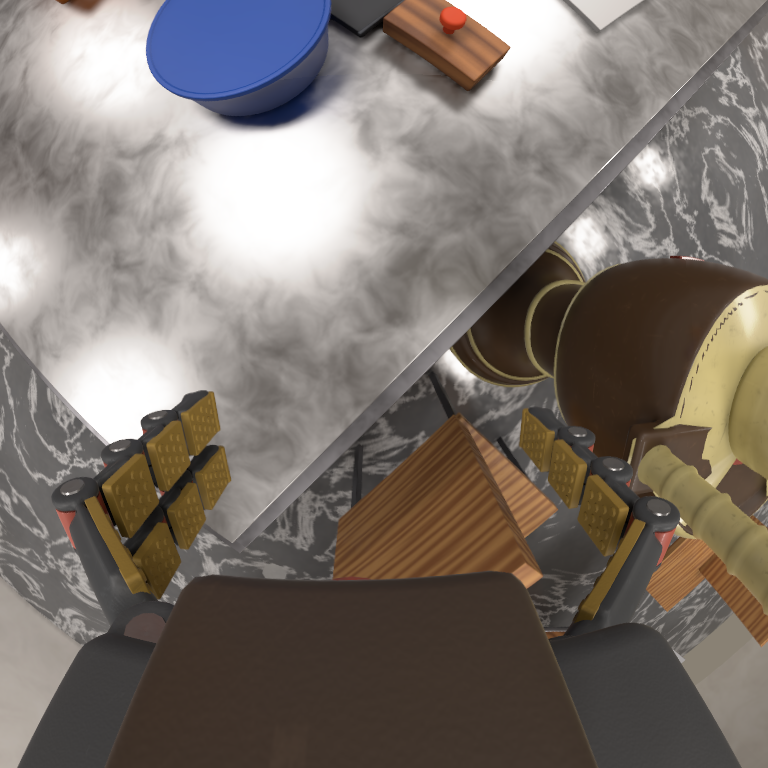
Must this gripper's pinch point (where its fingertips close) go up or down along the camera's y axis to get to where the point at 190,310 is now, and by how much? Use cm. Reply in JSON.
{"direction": "up", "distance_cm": 11.2}

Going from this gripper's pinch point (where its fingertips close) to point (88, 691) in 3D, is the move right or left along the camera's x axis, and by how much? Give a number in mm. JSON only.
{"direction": "left", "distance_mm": 33}

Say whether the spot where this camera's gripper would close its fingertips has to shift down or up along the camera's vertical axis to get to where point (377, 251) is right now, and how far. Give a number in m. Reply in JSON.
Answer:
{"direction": "up", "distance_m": 0.171}

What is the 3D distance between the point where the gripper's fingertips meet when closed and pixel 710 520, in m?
0.31

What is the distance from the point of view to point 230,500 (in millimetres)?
529

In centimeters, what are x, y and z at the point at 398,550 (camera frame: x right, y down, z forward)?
(2.9, 32.8, 73.1)

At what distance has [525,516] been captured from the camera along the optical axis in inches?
42.17

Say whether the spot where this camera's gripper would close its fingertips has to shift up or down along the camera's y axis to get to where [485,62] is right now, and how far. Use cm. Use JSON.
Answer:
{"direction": "up", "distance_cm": 37.8}

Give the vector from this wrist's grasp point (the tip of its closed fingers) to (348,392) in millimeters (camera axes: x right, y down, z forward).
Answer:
(-38, -11, 315)

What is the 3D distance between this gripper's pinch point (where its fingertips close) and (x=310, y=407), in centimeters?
33.1

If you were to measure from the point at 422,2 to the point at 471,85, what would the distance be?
12.3 cm

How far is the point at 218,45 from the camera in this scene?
0.27m

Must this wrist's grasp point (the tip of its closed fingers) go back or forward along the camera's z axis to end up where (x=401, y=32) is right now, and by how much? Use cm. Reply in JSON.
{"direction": "forward", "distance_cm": 15.1}

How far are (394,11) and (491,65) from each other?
12.7 cm

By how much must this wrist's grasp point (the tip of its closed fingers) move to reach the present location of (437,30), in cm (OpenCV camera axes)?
(6.5, -41.4, 14.5)

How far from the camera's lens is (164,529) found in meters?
0.11

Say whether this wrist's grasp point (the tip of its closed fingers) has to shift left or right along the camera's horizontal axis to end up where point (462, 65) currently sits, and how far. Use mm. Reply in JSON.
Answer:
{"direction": "right", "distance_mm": 92}

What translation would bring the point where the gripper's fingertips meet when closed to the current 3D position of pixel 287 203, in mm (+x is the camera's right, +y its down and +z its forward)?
(-104, -227, 241)

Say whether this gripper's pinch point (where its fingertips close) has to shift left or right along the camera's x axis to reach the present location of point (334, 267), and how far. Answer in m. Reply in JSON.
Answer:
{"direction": "left", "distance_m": 0.051}

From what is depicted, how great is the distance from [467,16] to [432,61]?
0.07 m
